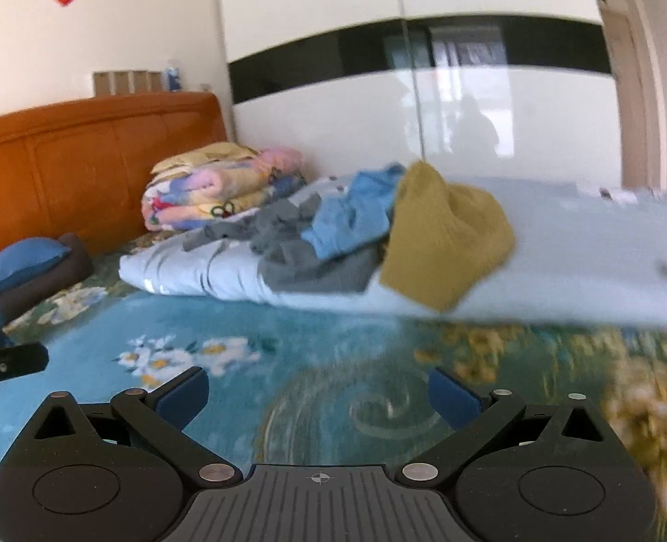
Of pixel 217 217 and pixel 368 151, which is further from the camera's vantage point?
pixel 368 151

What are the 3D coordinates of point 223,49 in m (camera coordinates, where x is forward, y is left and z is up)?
(1.737, 0.665, 1.396)

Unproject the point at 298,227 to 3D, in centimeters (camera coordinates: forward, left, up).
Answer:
(49.4, 5.1, 6.4)

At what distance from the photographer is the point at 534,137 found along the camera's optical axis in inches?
51.96

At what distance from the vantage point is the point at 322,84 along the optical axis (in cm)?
162.2

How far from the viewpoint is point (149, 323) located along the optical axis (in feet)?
1.628

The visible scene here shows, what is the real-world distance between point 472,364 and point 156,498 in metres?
0.311

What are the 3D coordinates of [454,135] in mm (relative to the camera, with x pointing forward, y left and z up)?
(1483, -581, 654)

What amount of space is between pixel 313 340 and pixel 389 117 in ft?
4.862

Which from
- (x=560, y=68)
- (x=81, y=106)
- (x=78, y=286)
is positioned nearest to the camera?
(x=78, y=286)

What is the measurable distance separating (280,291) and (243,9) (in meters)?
2.036

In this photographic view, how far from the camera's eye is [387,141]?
161.8 cm

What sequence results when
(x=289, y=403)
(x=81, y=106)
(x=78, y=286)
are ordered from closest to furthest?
1. (x=289, y=403)
2. (x=78, y=286)
3. (x=81, y=106)

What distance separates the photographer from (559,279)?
33.2 cm

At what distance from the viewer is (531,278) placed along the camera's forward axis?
0.348 meters

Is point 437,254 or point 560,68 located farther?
point 560,68

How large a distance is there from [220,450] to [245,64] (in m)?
2.079

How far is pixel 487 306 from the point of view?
35.3cm

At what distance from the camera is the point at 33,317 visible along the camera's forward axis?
0.582 metres

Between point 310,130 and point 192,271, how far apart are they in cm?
142.0

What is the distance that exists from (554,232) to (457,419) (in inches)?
20.80

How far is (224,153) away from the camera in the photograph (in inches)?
48.42

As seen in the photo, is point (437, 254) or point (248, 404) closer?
point (248, 404)
